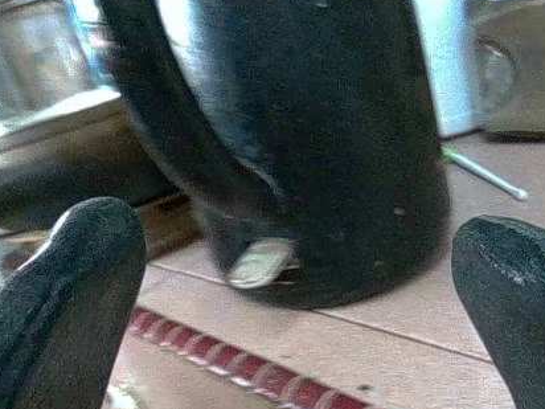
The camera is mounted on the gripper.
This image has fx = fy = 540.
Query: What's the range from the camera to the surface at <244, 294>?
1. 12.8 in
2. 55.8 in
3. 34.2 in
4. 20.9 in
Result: 1.
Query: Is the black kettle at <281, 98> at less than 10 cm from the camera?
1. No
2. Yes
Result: 1.
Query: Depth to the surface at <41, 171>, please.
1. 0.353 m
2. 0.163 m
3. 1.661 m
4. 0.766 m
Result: 1.
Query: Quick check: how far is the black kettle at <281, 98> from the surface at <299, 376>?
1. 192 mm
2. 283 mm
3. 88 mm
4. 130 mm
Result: 4.
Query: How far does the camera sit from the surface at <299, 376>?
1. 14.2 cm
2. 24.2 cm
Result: 2.
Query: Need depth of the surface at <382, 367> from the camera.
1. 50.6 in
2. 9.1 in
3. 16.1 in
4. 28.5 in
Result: 2.
